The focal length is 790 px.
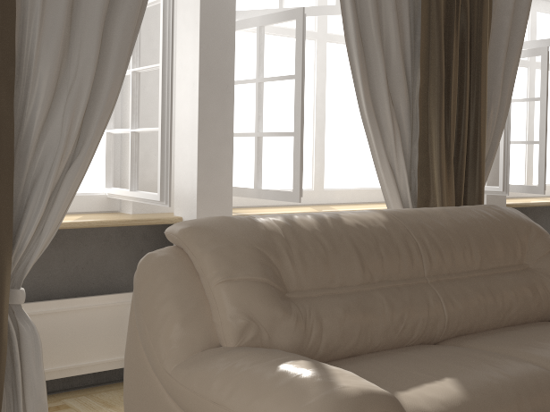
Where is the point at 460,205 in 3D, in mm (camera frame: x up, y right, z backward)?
(6, 958, -4149)

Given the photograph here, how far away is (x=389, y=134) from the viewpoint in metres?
3.86

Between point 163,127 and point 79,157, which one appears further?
point 163,127

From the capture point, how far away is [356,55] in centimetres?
368

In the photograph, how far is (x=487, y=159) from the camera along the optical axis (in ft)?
14.3

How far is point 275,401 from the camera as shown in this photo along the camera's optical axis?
196 cm

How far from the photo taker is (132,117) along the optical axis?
139 inches

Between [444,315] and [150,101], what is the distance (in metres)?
1.81

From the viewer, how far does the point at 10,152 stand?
2640mm

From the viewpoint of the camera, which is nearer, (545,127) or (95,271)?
(95,271)

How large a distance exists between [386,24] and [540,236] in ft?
4.06

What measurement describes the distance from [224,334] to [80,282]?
5.02 ft

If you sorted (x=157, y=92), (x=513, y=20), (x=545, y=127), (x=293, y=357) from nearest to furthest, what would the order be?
(x=293, y=357)
(x=157, y=92)
(x=513, y=20)
(x=545, y=127)

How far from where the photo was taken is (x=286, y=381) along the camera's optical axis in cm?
200

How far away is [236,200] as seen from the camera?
171 inches

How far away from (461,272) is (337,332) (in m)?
0.74

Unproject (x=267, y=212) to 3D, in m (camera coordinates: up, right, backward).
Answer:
(-0.03, -0.04, -4.11)

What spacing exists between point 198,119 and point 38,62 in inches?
38.5

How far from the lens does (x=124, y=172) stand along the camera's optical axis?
12.7ft

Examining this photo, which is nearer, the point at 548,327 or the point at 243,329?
the point at 243,329

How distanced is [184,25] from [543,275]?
193cm

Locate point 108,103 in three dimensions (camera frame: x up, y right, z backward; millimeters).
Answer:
(384, -621, -2926)

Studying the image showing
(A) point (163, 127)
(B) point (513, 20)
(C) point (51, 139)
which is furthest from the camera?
(B) point (513, 20)
